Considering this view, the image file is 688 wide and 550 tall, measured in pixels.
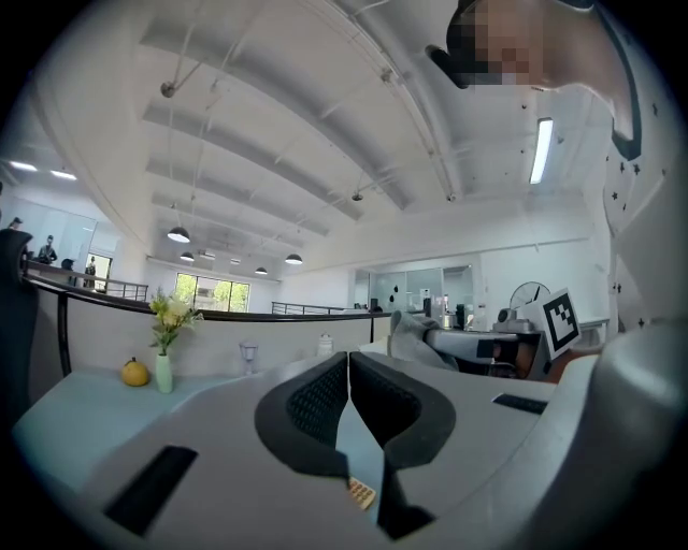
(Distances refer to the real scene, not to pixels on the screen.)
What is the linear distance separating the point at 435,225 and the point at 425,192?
78.0cm

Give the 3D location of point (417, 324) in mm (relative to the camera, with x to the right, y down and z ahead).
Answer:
(84, 61, 173)

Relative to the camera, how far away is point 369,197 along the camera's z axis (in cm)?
370.5

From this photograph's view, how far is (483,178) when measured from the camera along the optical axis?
231.9 centimetres

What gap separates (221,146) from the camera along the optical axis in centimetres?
200.9

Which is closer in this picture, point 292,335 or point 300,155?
point 292,335

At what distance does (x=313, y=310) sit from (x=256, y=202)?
353.9cm

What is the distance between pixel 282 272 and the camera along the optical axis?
19.454ft

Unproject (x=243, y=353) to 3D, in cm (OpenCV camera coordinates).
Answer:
(-37.6, 30.4, 51.0)

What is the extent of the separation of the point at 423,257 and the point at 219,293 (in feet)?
20.37

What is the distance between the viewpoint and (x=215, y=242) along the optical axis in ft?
15.56

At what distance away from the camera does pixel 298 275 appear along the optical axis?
5.69 m

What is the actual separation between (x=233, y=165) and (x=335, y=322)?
12.390 ft

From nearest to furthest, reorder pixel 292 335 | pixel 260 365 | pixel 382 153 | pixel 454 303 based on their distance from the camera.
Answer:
1. pixel 260 365
2. pixel 292 335
3. pixel 382 153
4. pixel 454 303

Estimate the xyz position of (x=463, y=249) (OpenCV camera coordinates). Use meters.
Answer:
(2.390, -0.459, 2.822)

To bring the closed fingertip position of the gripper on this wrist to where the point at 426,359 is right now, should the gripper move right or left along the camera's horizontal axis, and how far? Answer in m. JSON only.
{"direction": "right", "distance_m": 0.080}

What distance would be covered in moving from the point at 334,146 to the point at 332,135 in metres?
0.17

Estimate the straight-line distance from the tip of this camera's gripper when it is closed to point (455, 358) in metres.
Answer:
0.13

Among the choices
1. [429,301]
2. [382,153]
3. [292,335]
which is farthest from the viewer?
[429,301]

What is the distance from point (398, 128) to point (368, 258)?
9.956 ft

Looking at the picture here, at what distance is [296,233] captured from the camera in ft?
17.69

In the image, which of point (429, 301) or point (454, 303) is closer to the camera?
point (429, 301)

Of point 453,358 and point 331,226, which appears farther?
point 331,226

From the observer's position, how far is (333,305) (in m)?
4.81

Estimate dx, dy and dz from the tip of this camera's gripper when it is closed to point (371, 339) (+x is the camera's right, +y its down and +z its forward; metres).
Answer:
(0.218, 0.523, 1.203)

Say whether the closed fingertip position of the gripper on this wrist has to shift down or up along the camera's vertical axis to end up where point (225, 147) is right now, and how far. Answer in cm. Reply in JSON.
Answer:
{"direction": "up", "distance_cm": 226.9}

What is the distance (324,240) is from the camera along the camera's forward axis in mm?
5545
